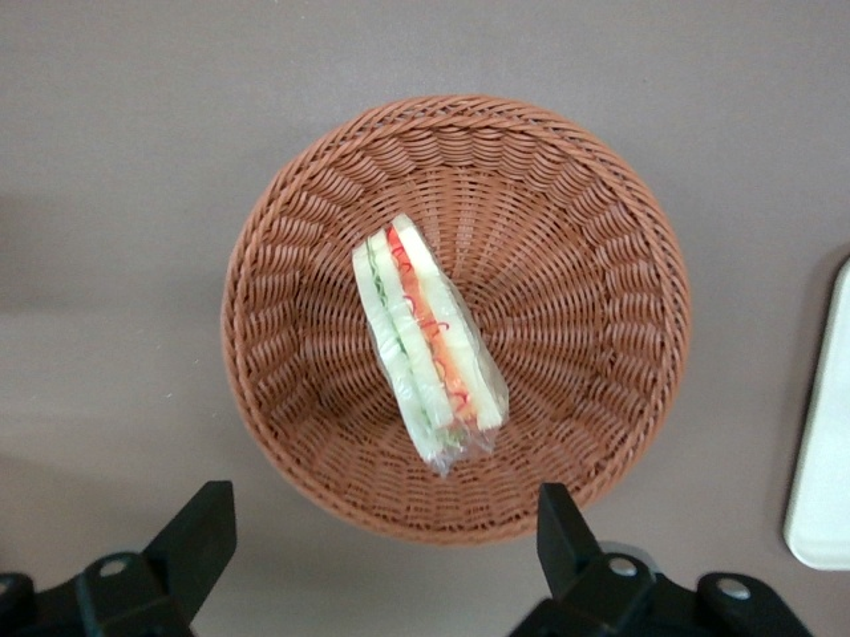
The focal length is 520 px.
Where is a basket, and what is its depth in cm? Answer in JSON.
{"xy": [571, 319], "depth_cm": 35.9}
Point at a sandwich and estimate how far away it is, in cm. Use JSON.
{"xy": [425, 343], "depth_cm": 27.4}
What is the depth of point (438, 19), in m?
0.327
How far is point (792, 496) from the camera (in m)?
0.405
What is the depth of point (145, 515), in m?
0.416
